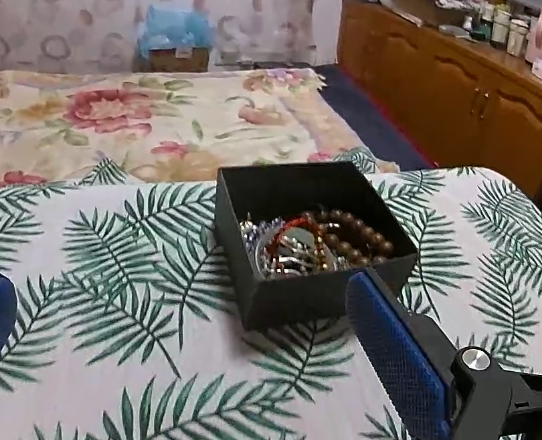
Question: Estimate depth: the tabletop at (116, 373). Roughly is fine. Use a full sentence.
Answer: Along the camera's viewing axis, the tabletop at (116, 373) is 10 inches out.

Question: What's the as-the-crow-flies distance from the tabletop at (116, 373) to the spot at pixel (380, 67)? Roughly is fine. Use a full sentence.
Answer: As the crow flies, the tabletop at (116, 373) to the spot at pixel (380, 67) is 80 inches.

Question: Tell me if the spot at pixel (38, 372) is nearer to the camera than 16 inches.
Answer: yes

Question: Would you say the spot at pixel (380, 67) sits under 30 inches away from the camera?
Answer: no

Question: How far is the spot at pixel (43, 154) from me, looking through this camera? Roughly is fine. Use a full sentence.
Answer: The estimated depth of the spot at pixel (43, 154) from the camera is 35 inches.

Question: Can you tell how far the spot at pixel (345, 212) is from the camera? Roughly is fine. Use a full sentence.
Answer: The spot at pixel (345, 212) is at a depth of 15 inches.

